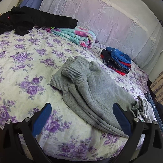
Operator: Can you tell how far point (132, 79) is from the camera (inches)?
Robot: 28.8 inches
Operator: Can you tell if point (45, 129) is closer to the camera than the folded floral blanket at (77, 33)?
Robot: yes
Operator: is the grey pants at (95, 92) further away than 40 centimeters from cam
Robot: no
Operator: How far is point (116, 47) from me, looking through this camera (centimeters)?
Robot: 84.4 centimeters
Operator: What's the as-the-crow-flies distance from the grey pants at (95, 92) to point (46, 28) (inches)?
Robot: 25.0 inches
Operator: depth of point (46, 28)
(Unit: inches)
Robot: 18.7 inches
